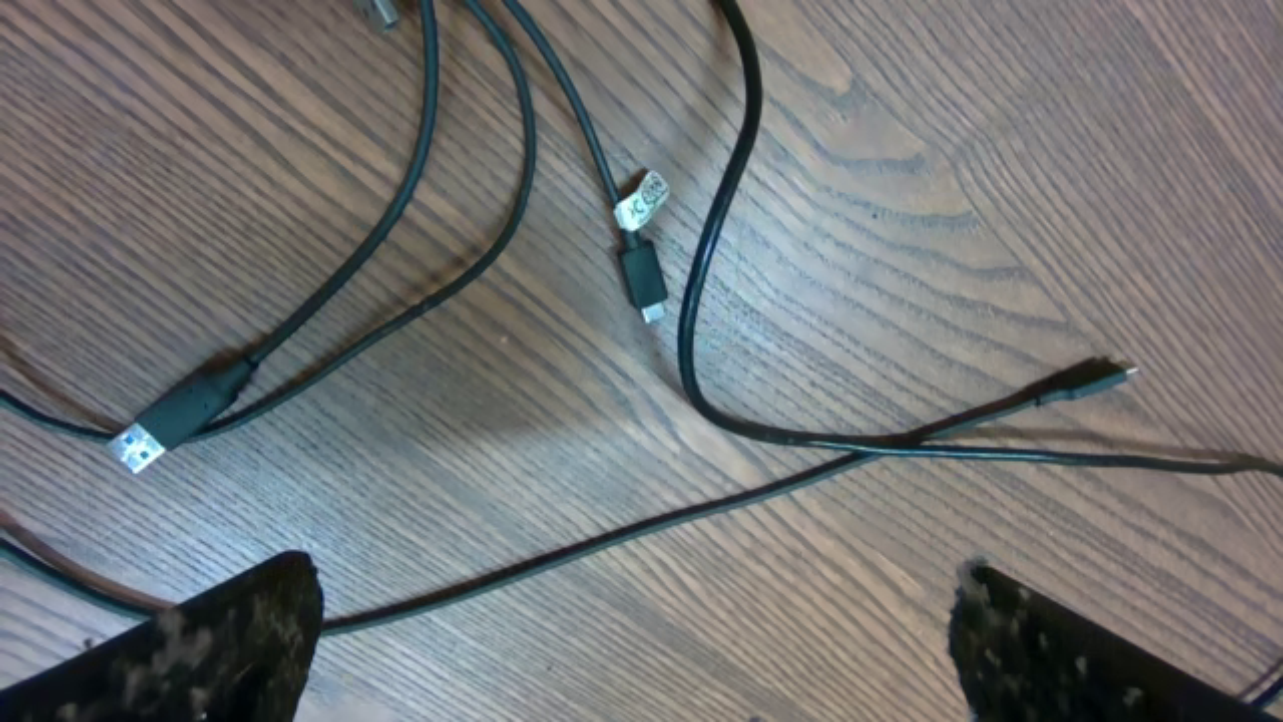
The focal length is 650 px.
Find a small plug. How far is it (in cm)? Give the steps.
Location: (638, 259)
Opposite edges: (635, 245), (654, 322)
Size in the image = √((654 − 635)² + (322 − 245)²) = 79 px
Real size ≈ 2.7 cm
Depth = focal length × real size / size in the image = 650 × 2.7 / 79 = 22.2 cm
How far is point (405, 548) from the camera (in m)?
0.229
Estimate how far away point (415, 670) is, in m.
0.240
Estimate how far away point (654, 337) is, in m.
0.228
